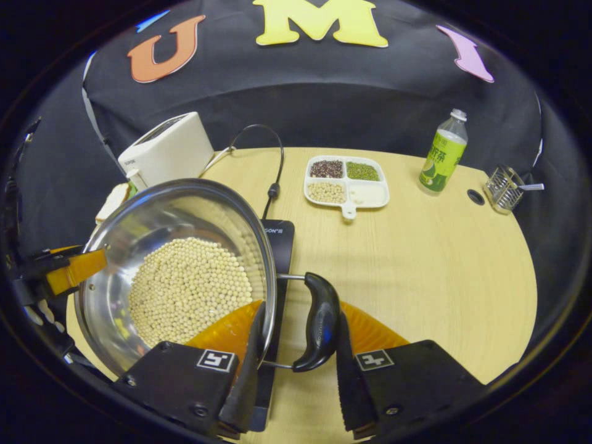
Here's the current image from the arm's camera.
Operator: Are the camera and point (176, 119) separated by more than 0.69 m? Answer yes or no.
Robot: No.
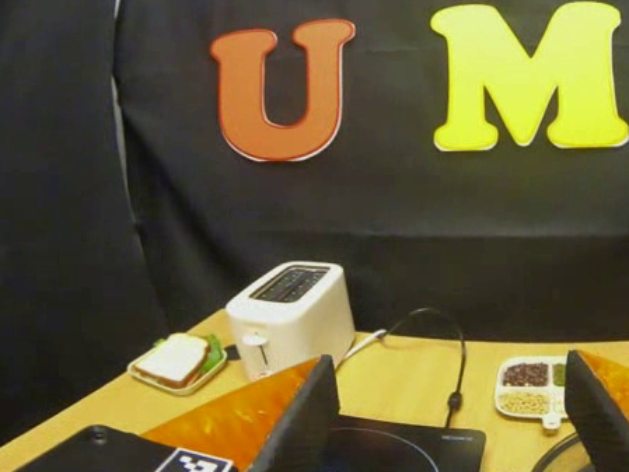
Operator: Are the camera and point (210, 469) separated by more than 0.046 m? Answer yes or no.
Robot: Yes.
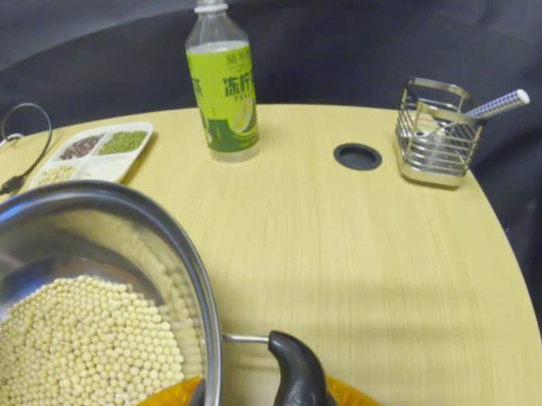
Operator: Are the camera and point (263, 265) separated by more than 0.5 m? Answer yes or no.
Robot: No.
